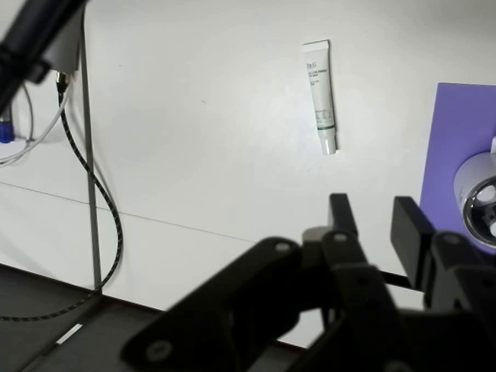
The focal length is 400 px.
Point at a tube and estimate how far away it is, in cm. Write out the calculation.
Pixel: (316, 50)
Edge pixels: (315, 42), (324, 154)
Size in the image = sqrt((324 - 315)**2 + (154 - 42)**2) = 112 px
Physical size ~ 14.3 cm
Distance = focal length * physical size / size in the image = 400 * 14.3 / 112 = 51.1 cm
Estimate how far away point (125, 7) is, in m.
0.558
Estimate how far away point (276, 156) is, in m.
0.569
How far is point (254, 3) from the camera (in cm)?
51.2
